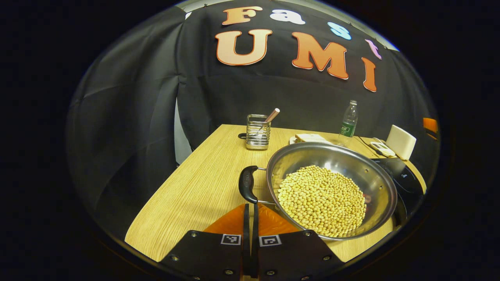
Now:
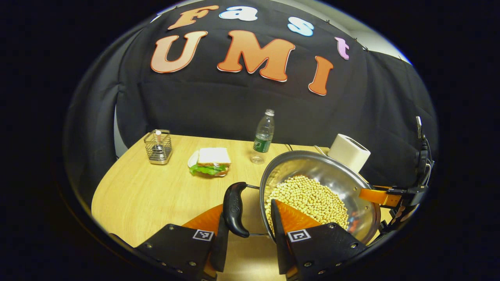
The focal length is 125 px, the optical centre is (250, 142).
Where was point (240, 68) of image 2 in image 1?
[311, 66]
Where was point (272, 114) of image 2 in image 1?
[355, 103]
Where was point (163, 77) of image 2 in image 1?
[235, 69]
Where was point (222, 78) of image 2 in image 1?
[297, 73]
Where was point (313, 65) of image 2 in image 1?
[362, 65]
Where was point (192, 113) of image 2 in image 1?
[270, 106]
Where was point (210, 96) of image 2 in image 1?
[288, 90]
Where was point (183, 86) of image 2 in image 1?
[260, 78]
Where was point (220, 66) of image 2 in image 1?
[294, 63]
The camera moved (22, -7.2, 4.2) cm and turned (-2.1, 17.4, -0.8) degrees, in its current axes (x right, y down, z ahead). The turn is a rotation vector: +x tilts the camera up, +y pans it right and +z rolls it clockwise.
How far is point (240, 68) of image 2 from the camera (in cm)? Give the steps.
In image 1: (311, 66)
Lens distortion: too large to triangulate
Depth by eye ~ 49.1 cm
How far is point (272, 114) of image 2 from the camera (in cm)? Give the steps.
In image 1: (355, 103)
Lens distortion: too large to triangulate
Depth by eye ~ 40.1 cm
